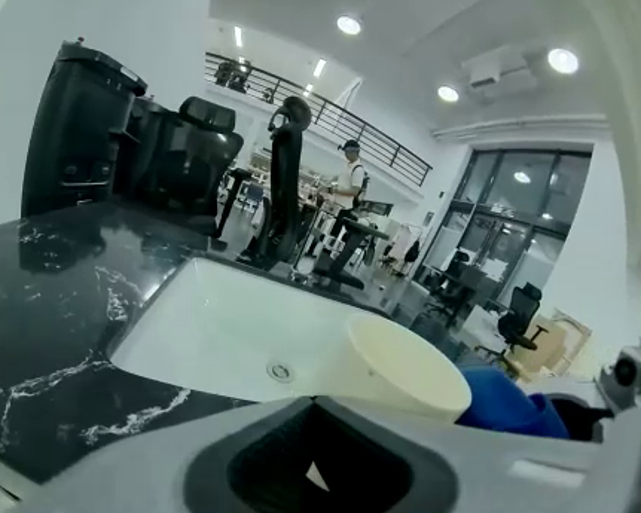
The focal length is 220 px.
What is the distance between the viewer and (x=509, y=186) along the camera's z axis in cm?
445.7

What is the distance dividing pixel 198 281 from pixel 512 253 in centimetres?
564.9

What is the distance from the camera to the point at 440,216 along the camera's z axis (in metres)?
5.852

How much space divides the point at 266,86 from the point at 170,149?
5255 mm

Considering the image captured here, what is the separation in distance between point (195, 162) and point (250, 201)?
424.8 centimetres

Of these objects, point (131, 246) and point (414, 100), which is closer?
point (131, 246)

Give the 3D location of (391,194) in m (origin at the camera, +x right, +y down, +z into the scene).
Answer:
(2.125, -1.899, 6.588)

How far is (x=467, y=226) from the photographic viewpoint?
203.90 inches

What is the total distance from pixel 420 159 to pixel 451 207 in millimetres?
1762

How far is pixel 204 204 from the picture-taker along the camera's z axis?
122.7 cm

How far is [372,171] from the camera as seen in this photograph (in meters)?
6.153

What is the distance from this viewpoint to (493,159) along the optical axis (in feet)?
16.293

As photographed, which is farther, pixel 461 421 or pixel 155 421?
pixel 461 421

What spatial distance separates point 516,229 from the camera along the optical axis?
406.7 centimetres

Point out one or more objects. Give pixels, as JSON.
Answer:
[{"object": "mug", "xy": [409, 368]}]

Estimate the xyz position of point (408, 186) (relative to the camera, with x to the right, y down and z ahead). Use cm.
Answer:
(257.8, -210.7, 641.3)

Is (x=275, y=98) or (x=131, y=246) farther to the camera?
(x=275, y=98)

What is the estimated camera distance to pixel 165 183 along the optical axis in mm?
1112
